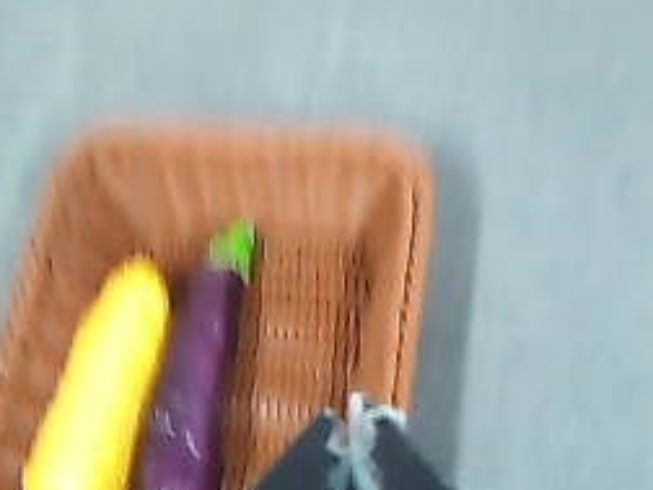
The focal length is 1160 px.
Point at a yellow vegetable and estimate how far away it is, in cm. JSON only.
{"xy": [79, 462], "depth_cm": 51.1}
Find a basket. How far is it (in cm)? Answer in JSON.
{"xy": [338, 203], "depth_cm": 59.9}
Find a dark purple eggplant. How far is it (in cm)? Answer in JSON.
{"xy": [177, 488], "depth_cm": 50.7}
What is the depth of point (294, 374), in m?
0.578
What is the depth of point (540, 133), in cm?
65.2
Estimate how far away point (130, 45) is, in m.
0.708
